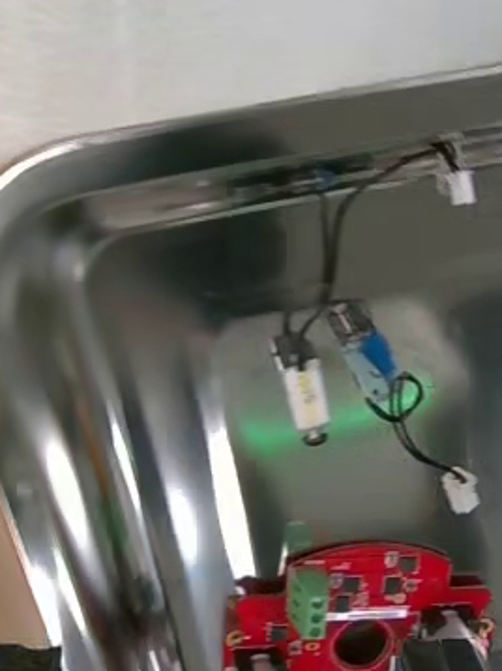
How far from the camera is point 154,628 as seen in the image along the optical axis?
234 mm

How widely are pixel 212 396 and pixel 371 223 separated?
64 mm

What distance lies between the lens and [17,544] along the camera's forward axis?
7.16 inches

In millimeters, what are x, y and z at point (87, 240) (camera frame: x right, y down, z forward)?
(-41, -24, 184)

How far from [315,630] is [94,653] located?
0.066 m

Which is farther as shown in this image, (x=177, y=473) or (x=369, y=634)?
(x=369, y=634)

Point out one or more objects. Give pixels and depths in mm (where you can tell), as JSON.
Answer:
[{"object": "round red circuit board", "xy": [349, 653], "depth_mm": 246}, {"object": "thin black cable", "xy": [326, 248]}, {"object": "metal tray", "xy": [15, 208], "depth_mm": 150}]

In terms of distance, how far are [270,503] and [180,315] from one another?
0.068 meters

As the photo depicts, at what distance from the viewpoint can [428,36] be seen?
176 mm

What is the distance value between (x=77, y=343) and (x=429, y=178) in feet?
0.331

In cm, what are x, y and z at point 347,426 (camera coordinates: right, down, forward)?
(2.8, 2.7, 21.7)

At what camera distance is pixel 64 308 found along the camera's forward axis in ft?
0.619

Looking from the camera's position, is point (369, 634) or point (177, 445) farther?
point (369, 634)

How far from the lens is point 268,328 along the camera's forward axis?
20.1 centimetres

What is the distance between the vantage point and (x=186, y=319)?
0.197 m

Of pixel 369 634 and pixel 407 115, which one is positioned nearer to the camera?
pixel 407 115

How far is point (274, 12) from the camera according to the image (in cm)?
16.9

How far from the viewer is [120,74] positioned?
171 millimetres
